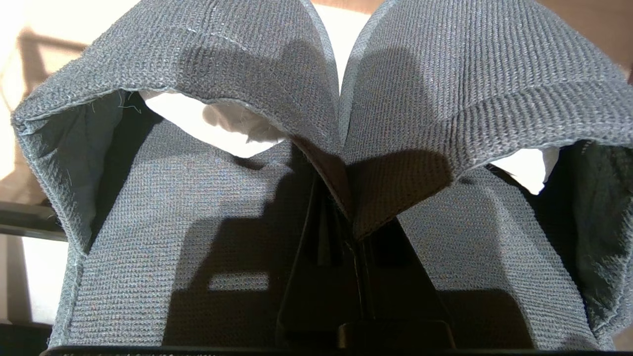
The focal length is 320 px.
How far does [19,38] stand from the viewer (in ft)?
1.58

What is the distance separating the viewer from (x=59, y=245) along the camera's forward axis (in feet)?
0.96

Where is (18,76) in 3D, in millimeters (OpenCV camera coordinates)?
(-467, -159, 493)

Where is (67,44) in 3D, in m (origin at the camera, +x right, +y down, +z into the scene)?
(-0.386, -0.206, 0.486)

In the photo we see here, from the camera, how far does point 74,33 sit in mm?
483

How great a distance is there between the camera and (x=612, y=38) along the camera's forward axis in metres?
0.50

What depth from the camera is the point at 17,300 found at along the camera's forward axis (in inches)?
11.96

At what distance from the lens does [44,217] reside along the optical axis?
1.044 feet

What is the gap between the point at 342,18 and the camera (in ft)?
1.59

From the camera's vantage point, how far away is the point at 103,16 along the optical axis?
18.86 inches

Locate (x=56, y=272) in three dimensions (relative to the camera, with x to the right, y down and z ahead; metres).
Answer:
(-0.247, 0.089, 0.298)

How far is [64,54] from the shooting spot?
0.49m
